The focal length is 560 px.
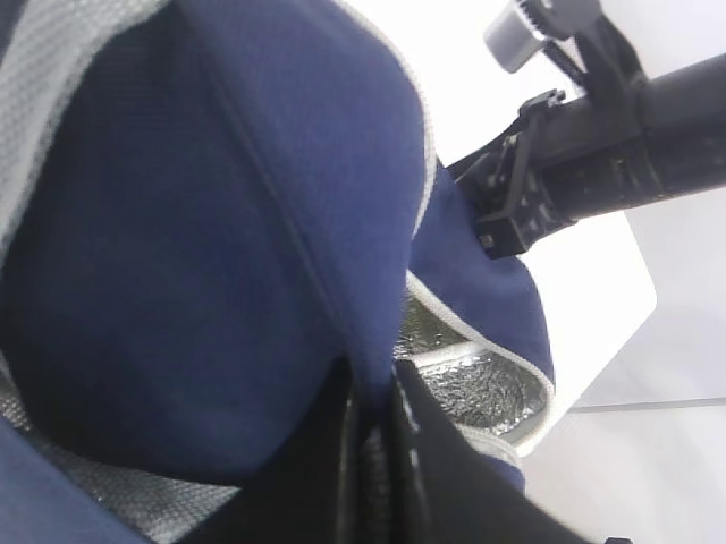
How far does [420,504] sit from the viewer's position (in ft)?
0.225

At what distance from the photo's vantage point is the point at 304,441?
8.4 cm

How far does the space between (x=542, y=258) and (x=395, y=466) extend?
1.833 feet

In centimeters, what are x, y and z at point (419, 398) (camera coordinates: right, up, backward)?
(1.0, -2.5, -9.7)

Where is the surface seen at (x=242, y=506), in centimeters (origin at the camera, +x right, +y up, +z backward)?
(-1.5, -3.0, -6.8)

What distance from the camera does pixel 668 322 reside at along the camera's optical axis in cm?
85.4

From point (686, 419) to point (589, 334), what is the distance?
365 mm

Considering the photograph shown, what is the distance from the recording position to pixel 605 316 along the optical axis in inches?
26.51

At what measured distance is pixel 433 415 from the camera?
0.300 feet

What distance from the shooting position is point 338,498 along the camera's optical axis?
0.228 ft

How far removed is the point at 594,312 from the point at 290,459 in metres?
0.648

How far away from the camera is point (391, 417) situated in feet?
0.321

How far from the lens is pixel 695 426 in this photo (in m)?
0.850

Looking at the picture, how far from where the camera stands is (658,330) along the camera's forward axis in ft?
2.842

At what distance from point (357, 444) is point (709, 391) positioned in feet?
3.041

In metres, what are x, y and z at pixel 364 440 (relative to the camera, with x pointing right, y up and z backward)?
(0.000, -0.033, -0.099)

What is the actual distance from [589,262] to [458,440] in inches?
25.73
